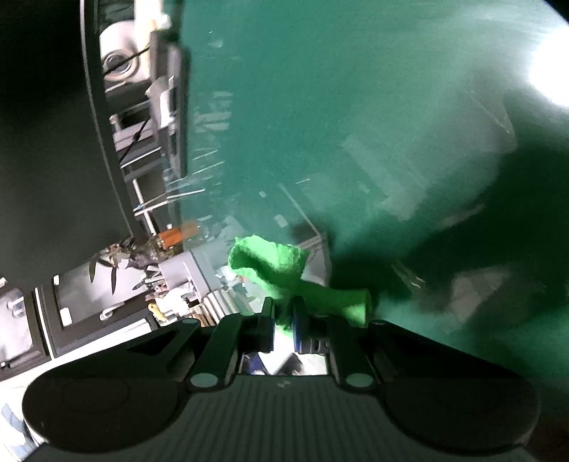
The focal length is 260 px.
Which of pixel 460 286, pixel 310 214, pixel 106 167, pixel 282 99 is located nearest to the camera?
pixel 460 286

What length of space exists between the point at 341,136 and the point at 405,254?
7.0 cm

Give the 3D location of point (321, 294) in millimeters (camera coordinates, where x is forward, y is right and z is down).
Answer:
(136, 20, 28)

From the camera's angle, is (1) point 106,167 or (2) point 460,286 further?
(1) point 106,167

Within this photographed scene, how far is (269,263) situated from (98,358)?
9.6 centimetres

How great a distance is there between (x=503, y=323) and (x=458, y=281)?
32 mm

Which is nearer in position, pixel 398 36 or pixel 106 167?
pixel 398 36

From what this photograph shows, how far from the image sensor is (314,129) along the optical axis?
0.468 feet

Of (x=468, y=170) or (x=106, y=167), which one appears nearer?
(x=468, y=170)

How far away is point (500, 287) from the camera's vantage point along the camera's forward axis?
0.083m

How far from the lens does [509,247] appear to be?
0.249 ft

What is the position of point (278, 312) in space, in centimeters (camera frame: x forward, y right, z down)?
(12.1, -0.2, 3.3)

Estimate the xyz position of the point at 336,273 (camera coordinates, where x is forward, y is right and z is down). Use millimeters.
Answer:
(180, 37, 22)

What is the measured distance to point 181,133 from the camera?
32.8cm

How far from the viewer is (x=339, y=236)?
0.163m

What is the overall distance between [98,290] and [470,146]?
161.2cm

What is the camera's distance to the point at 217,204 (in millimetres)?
331

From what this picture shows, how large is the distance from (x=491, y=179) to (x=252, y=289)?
30.2 cm

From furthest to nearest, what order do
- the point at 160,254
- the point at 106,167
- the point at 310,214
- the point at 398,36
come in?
the point at 160,254
the point at 106,167
the point at 310,214
the point at 398,36

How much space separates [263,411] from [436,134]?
10.9 centimetres

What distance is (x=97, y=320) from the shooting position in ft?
3.239

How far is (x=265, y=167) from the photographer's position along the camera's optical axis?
7.99 inches

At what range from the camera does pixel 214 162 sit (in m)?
0.286
